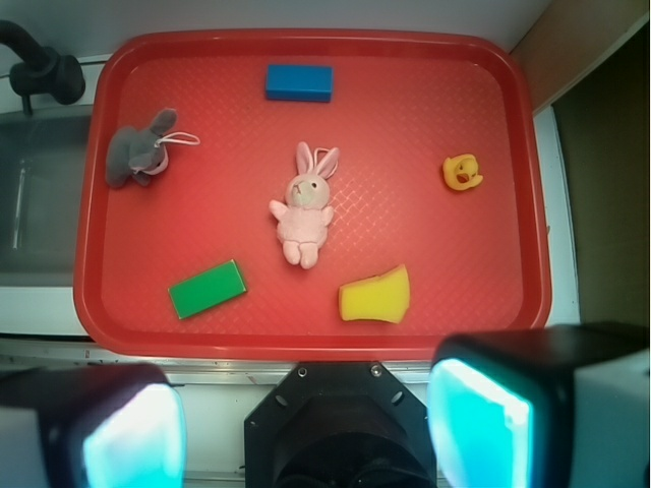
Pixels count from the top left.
- If x were measured leftward from the right edge, which of the grey bunny at (138, 149) and the image centre would have the higher x, the object or the centre?
= the object
- If air were blown at the grey bunny at (138, 149) from the outside inward toward the photo's middle, which way would the grey bunny at (138, 149) be pushed, right or left?
= right
- If a label said the red tray at (306, 341) is shorter than the duck at (463, 171), would the label be inaccurate?
= yes
- Which side edge, left or right, would the duck at (463, 171) leave the frame through if it took the longest horizontal path out?
= left
